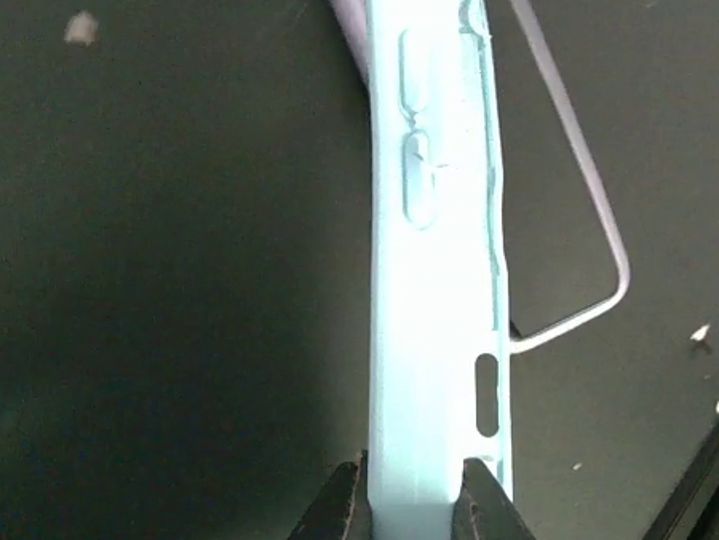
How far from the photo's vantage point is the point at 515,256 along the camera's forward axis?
20.5 centimetres

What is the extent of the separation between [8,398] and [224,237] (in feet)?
0.20

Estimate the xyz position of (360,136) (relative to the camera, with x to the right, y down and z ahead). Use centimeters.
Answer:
(0.0, -4.2, 20.0)

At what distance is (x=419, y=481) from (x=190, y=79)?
13.8 cm

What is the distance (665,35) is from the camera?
1.024 ft

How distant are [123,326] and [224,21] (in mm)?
94

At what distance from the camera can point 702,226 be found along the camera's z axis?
28.4cm

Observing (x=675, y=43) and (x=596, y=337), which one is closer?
(x=596, y=337)

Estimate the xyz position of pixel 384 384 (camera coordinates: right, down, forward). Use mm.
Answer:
(3, 15, 81)

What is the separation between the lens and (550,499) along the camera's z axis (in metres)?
0.20

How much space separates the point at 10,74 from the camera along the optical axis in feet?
0.51

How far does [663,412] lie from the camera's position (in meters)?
0.24

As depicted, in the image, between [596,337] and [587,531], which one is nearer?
[587,531]

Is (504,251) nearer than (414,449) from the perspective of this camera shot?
No

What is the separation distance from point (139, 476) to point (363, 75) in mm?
134

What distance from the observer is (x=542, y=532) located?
0.19 m

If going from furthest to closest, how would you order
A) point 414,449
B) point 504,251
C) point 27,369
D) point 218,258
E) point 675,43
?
point 675,43, point 504,251, point 218,258, point 27,369, point 414,449

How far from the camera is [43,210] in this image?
5.91 inches

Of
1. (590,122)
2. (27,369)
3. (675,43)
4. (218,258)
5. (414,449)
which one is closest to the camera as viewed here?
(414,449)

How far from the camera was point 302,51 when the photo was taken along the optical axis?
0.20 m

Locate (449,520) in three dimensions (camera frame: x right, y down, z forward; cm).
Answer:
(1.1, 3.1, 7.7)

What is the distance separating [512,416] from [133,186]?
0.13 metres

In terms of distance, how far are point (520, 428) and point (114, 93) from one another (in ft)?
0.51
